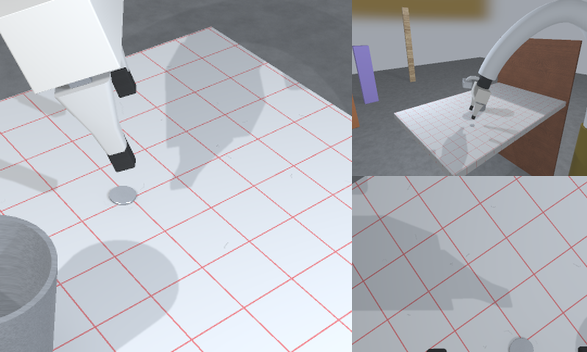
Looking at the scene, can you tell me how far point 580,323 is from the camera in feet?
0.51

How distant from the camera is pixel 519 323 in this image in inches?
6.52

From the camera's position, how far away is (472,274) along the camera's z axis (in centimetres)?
18.5

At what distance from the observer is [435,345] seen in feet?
0.58

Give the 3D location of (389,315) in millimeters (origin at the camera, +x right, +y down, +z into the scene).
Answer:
(-65, 45, 192)

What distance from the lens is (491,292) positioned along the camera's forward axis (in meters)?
0.18

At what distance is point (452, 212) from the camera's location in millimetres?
205

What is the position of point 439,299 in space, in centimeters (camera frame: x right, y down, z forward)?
(-2.4, 3.1, 18.6)

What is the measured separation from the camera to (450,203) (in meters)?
0.21

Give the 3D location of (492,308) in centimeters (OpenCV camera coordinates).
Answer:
(2.0, 3.8, 17.4)

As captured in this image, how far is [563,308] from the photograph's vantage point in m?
0.16

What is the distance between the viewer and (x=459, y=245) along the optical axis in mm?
195
